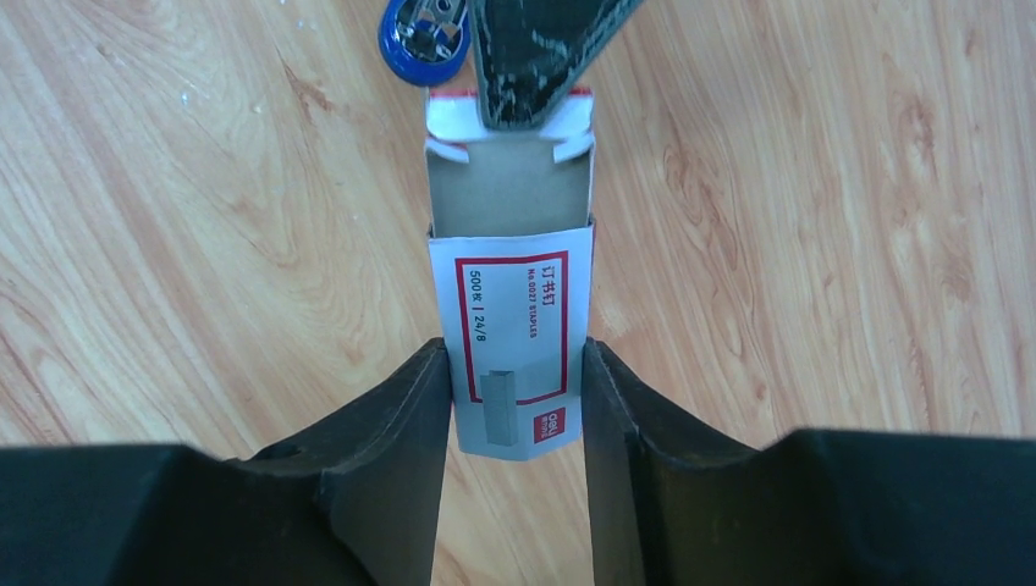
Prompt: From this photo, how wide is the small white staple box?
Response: 1.5 inches

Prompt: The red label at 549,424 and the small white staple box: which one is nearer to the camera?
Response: the small white staple box

